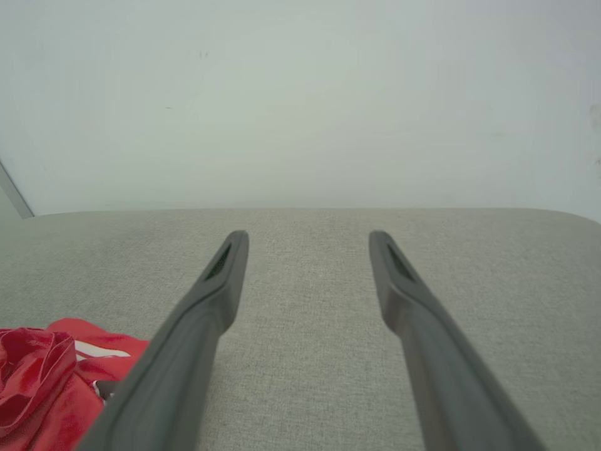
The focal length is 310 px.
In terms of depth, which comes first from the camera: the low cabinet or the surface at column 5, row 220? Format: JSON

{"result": null}

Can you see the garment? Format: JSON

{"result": true}

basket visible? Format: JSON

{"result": false}

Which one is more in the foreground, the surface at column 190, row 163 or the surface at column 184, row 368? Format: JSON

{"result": "surface at column 184, row 368"}

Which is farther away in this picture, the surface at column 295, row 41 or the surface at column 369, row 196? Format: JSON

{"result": "surface at column 369, row 196"}

